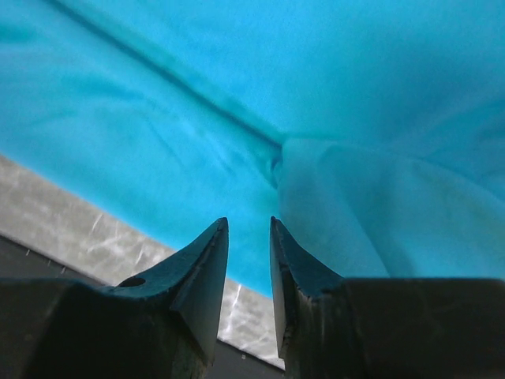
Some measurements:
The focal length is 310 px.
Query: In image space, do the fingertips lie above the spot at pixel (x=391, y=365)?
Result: yes
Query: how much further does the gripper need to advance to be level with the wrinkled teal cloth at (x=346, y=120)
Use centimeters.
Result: 4.8
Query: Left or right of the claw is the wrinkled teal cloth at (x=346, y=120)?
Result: right
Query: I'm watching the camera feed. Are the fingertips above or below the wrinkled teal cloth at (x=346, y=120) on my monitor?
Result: below
